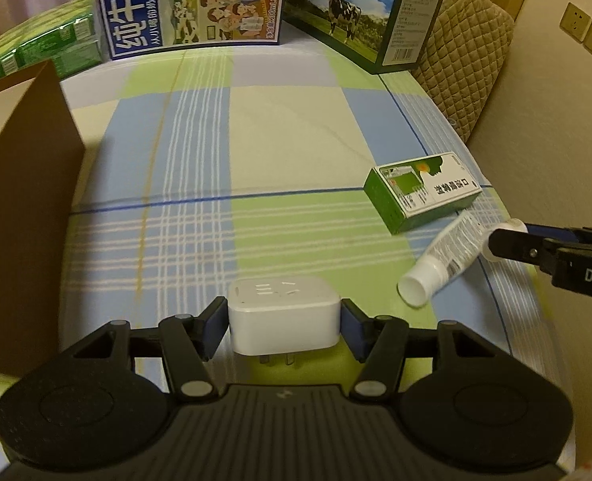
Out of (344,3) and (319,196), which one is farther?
(344,3)

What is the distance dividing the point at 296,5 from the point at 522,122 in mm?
669

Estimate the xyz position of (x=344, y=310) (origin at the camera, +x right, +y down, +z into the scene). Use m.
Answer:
(0.022, 0.032, 0.133)

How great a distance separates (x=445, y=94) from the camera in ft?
2.050

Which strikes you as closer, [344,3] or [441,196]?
[441,196]

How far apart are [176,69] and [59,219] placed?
0.270m

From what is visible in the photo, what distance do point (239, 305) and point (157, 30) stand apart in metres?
0.437

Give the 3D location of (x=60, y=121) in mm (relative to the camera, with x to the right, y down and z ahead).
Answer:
(-209, -105, 186)

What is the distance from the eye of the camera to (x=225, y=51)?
377 mm

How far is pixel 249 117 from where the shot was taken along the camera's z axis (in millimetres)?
301

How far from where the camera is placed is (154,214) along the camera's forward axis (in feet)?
0.749

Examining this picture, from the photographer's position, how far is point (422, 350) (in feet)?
0.303

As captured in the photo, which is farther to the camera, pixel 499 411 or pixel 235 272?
pixel 235 272

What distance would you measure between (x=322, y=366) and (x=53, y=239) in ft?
0.752

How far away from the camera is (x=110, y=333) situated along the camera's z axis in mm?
79

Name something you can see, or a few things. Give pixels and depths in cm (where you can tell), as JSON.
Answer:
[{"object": "open brown cardboard box", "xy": [21, 218]}, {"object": "checked tablecloth", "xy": [276, 146], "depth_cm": 28.4}, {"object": "medicine box", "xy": [423, 192], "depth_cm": 24.1}, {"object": "white tube", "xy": [443, 253], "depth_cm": 22.4}, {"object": "white plug adapter", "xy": [284, 317], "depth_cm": 13.0}]

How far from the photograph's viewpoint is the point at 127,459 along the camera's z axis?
0.036 metres

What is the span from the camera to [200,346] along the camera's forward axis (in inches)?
3.96
